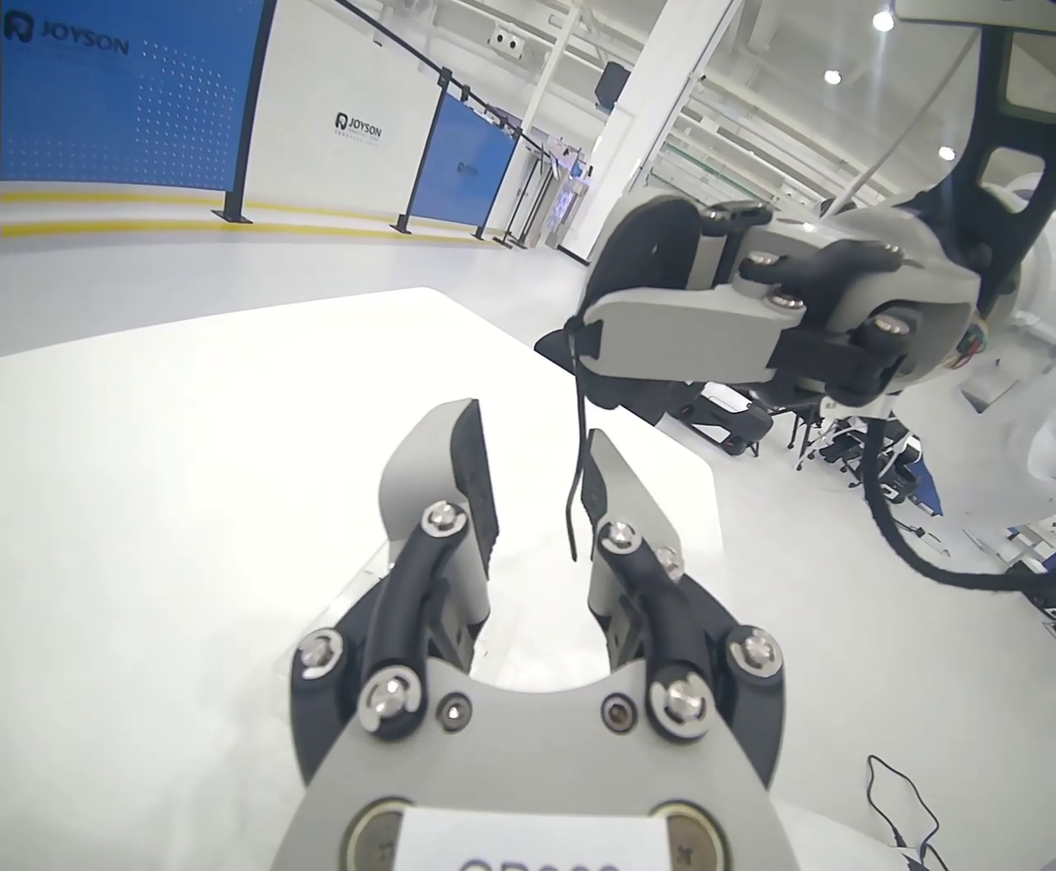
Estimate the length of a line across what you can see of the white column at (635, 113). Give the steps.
Real size ≈ 66.4 cm
Opposite edges: (616, 103), (667, 132)
Size in the image = √((667 − 616)² + (132 − 103)²) = 59 px
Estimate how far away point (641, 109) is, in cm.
420.1
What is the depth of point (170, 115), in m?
1.474
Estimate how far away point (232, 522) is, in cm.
23.2
